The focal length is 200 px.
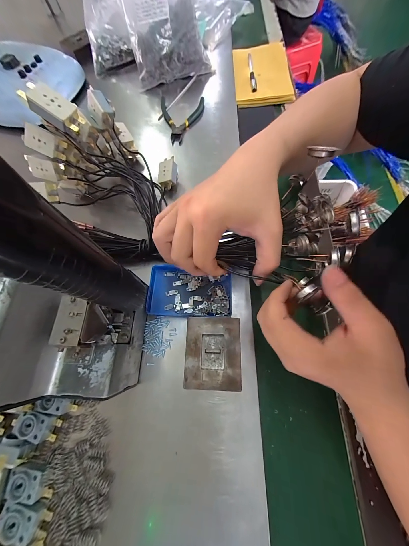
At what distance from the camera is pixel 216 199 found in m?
0.16

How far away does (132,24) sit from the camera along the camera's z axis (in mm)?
399

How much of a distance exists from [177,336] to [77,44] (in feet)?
2.50

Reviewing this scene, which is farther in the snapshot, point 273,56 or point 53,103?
point 273,56

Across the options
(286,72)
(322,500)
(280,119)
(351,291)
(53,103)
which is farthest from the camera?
(286,72)

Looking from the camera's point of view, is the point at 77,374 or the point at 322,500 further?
the point at 322,500

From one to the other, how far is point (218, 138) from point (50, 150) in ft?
1.60

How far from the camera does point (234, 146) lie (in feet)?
2.07

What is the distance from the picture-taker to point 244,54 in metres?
0.50

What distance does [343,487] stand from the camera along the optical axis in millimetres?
410

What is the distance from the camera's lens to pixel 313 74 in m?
1.17

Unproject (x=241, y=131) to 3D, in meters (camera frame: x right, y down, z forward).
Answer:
(0.094, -0.362, 0.502)

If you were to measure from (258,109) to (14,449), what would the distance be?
0.69 metres

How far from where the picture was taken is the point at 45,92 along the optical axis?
7.95 inches

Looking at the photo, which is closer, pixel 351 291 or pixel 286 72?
pixel 351 291

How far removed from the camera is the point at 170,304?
27.3cm

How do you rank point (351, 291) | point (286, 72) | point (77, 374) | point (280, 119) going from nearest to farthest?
point (351, 291) → point (77, 374) → point (280, 119) → point (286, 72)

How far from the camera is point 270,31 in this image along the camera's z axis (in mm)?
555

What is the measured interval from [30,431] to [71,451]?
0.168 feet

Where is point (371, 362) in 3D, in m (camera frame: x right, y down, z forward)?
(0.127, 0.068, 0.149)

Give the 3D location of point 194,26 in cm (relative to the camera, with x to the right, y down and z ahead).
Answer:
(-2.1, -51.2, 40.7)

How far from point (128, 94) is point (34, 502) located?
0.77 meters

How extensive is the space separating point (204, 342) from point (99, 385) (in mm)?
114
